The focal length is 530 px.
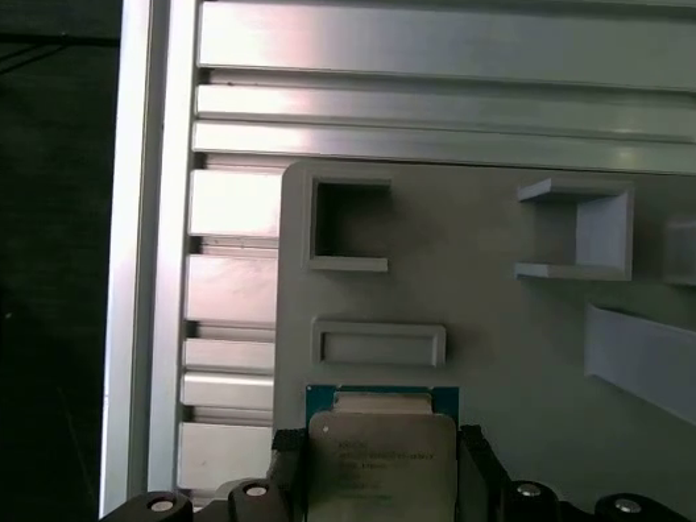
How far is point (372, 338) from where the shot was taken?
0.230 m

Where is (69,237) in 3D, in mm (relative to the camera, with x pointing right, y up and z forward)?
(-593, 49, 1106)

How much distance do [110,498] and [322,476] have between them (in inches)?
6.12

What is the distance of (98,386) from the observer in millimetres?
1108

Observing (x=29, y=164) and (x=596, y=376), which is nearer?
(x=596, y=376)

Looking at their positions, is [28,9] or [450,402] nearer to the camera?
[450,402]

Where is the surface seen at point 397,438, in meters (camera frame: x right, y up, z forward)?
(0.014, -0.051, 0.151)

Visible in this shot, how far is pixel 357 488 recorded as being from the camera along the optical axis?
15.1 cm

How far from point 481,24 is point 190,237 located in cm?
17.1

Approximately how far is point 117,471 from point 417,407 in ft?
0.554

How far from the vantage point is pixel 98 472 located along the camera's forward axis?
111.3 centimetres

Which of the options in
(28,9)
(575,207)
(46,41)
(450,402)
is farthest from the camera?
(28,9)

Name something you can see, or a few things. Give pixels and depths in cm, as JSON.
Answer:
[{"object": "cpu", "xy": [378, 477], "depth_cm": 15.1}]

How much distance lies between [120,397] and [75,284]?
3.204ft

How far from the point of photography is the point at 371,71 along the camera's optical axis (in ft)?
0.797

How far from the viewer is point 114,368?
249 millimetres

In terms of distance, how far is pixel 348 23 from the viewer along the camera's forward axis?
24.3 cm

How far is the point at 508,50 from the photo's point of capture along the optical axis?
0.794ft
